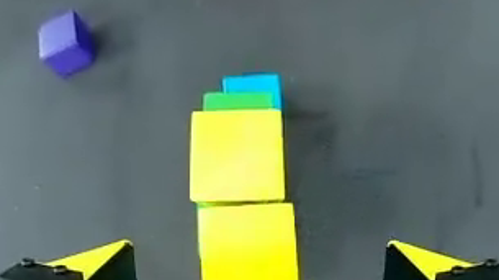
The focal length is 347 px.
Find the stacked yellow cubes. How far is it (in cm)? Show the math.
Pixel: (238, 152)
Opposite edges: (198, 208), (284, 200)
Apparent size = √((284 - 198)² + (208 - 200)²) = 86 px
Actual size ≈ 2.8 cm
Distance from the camera = focal length · actual size / apparent size = 347 · 2.8 / 86 = 11.3 cm
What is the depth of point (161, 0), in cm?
23.6
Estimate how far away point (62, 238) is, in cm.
18.3
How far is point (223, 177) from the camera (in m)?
0.108
